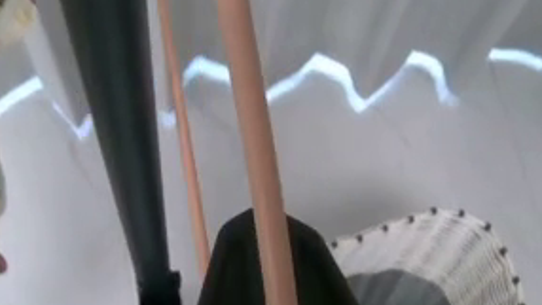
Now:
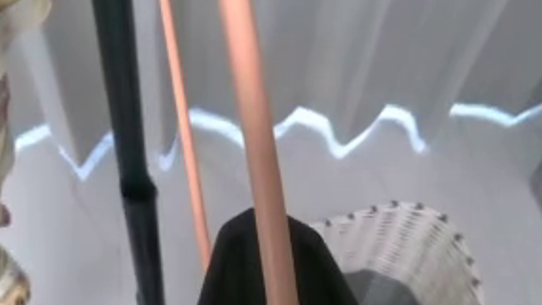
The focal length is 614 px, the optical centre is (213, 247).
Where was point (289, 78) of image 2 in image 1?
[305, 24]
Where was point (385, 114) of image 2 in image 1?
[411, 61]
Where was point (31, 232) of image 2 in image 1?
[28, 204]
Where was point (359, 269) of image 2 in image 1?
[385, 269]
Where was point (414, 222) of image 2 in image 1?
[452, 229]
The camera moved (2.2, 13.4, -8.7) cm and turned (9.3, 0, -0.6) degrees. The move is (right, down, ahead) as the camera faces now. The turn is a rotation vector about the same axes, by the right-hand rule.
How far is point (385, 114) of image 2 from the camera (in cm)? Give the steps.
Same point in image 1: (411, 61)
Lens distortion: small
Without the rotation = (411, 61) rotated by (-9.3, 0, 0.6) degrees = (406, 168)
Disparity in y = 168 − 114 = 54 px
Pixels from centre = 168 − 247 = -79 px
Depth = (focal length × move down − pixels from centre × move ahead) ÷ disparity = (614 × 13.4 − (-79) × (-8.7)) ÷ 54 = (8227.6 − 687.3) ÷ 54 = 7540.3 ÷ 54 = 139.6 cm
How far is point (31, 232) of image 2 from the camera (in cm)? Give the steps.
Same point in image 1: (28, 204)
Lens distortion: small
Without the rotation = (28, 204) rotated by (-9.3, 0, 0.6) degrees = (28, 302)
Disparity in y = 302 − 232 = 70 px
Pixels from centre = 302 − 247 = 55 px
Depth = (focal length × move down − pixels from centre × move ahead) ÷ disparity = (614 × 13.4 − 55 × (-8.7)) ÷ 70 = (8227.6 − (-478.5)) ÷ 70 = 8706.1 ÷ 70 = 124.4 cm
